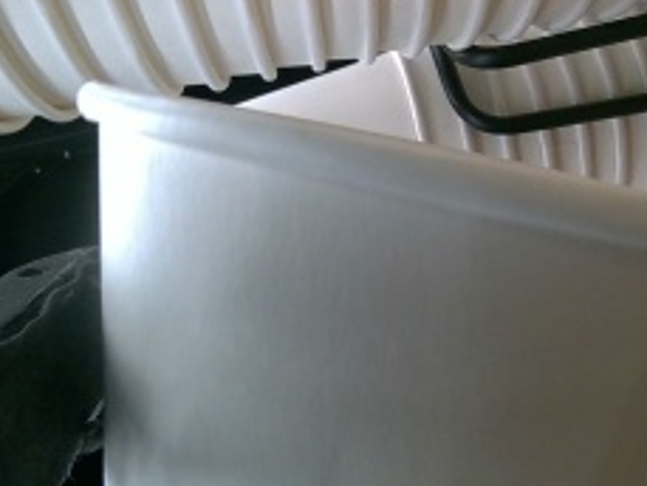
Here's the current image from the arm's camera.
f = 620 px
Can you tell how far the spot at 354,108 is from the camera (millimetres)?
About 216mm.
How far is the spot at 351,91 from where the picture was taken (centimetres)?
About 22.0cm.
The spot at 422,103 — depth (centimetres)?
About 20.8cm.
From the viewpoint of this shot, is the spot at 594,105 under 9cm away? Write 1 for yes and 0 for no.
0
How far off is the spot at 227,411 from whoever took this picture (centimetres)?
About 6.3cm.
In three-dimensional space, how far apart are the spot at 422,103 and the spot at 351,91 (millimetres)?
About 27mm.
